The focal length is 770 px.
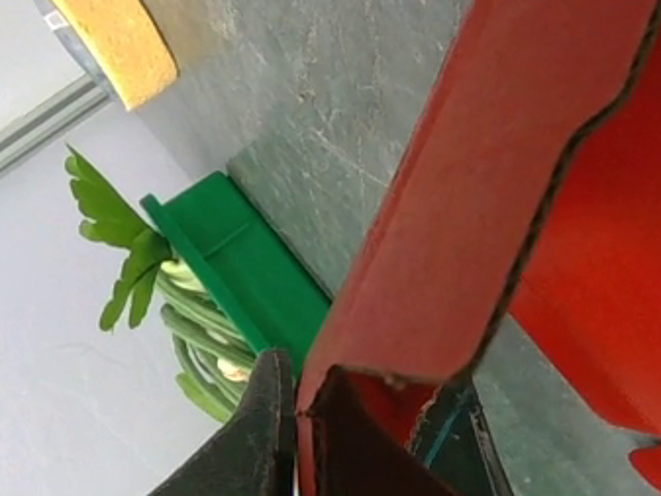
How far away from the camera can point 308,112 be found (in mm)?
299

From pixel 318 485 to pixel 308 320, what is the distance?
1.434 feet

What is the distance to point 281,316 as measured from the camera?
518 mm

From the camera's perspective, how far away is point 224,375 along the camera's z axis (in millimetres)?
554

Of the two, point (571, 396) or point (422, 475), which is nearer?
point (422, 475)

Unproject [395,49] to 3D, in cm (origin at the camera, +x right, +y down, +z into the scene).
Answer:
(1.7, -5.2, 20.3)

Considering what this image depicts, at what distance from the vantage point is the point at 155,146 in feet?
2.719

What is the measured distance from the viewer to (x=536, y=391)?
0.284m

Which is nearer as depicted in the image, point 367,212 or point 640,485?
point 640,485

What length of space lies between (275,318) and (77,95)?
1.453 ft

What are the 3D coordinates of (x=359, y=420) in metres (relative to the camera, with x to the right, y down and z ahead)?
(0.004, 0.024, 0.105)

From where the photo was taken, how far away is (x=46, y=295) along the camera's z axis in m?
0.787

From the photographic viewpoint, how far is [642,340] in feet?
0.606

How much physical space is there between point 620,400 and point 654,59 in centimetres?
12.2

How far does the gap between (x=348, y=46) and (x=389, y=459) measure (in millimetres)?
159

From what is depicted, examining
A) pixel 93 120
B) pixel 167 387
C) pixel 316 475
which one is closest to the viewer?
pixel 316 475

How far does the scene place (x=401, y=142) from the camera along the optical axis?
239 millimetres

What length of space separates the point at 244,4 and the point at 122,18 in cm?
16.3

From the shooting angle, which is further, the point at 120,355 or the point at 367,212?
the point at 120,355

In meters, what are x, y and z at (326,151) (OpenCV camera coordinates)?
(-0.002, -0.039, 0.312)

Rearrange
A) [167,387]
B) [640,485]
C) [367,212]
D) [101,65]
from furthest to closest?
[167,387], [101,65], [367,212], [640,485]

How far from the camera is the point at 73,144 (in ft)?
2.712

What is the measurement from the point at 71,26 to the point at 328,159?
0.193 metres
